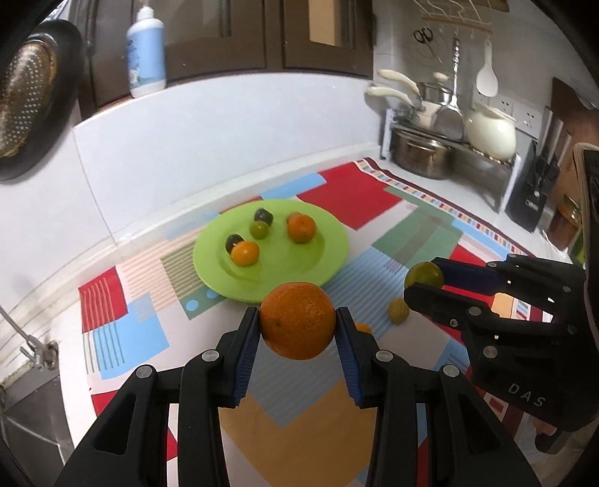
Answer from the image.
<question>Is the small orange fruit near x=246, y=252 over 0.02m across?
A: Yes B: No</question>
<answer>A</answer>
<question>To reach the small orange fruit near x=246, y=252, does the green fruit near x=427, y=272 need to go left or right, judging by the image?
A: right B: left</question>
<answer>B</answer>
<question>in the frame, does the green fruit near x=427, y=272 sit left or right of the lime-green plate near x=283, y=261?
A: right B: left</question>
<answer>A</answer>
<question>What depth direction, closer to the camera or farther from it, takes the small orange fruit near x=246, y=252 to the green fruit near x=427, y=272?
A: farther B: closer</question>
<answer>B</answer>
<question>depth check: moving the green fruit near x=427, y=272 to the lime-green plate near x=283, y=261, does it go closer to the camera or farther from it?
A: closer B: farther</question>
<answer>B</answer>
